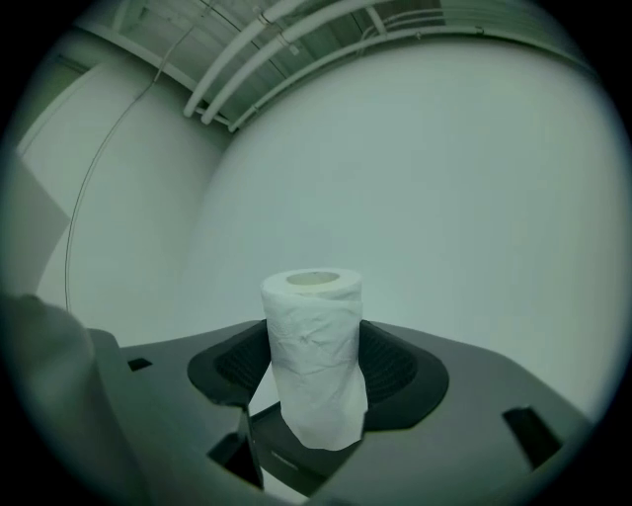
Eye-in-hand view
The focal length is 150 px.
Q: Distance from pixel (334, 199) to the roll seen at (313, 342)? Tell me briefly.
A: Just about 10.0 inches.
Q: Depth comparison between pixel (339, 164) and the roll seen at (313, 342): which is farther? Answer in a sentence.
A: Pixel (339, 164) is farther.
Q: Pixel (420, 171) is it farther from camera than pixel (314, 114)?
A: no
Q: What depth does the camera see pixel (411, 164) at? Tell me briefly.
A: 8.3 inches or so.
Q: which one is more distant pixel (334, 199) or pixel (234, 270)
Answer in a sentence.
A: Pixel (234, 270) is further.
